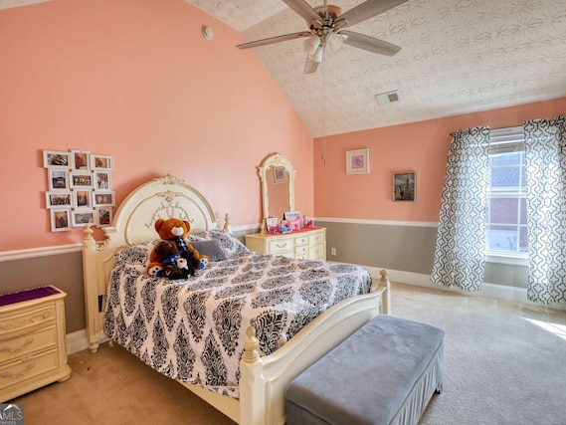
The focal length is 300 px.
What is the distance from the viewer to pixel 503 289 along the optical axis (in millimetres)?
3820

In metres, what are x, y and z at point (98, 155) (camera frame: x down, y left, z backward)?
(-0.52, 1.68, -2.74)

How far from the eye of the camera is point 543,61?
3081mm

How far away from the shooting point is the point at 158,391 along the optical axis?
2141 mm

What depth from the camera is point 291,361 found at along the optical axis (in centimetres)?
162

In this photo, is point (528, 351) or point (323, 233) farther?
point (323, 233)

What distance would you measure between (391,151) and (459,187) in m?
1.10

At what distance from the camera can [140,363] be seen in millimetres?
2515

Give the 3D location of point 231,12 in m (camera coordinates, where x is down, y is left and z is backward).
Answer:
(-2.35, 0.61, -3.57)

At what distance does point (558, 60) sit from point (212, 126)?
144 inches

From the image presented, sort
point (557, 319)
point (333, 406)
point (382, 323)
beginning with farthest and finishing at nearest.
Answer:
point (557, 319), point (382, 323), point (333, 406)

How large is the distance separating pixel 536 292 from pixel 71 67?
5.18 m

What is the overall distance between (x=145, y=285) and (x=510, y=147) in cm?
422

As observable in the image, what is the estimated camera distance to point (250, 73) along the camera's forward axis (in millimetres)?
4169

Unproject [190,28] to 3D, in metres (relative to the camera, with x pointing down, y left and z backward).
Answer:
(-2.08, 1.05, -3.43)

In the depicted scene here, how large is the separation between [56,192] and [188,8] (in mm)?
2447

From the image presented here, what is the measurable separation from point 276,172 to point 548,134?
10.7 ft

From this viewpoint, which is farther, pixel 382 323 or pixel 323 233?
pixel 323 233

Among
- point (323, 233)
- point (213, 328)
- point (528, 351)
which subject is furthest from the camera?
point (323, 233)

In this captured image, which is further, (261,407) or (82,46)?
(82,46)

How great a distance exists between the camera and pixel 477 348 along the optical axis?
8.77 feet

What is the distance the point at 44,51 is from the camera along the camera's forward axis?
2.42 m

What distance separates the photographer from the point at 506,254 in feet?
12.5
